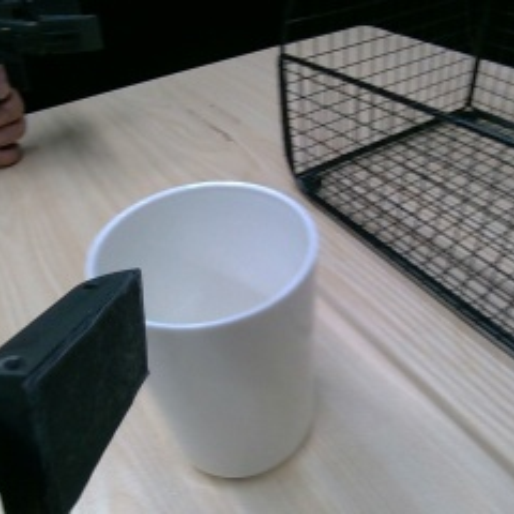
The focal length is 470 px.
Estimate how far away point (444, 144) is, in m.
0.397
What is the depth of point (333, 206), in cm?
32.3
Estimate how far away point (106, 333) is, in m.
0.076
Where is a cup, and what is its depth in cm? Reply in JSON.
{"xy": [219, 238], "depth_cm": 18.8}
